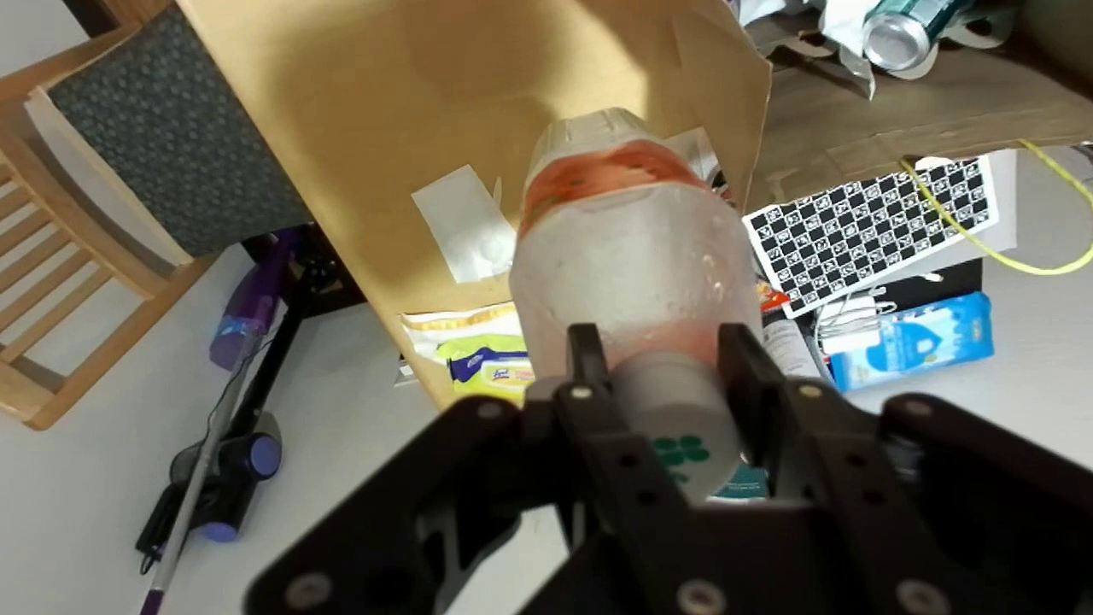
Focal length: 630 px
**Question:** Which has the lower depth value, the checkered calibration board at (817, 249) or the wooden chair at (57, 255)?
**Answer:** The checkered calibration board.

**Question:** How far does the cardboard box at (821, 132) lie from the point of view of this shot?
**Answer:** Approximately 50.7 centimetres.

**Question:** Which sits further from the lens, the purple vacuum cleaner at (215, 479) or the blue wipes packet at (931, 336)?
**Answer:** The purple vacuum cleaner.

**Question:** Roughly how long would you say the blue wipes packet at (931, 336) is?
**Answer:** Approximately 23.1 centimetres.

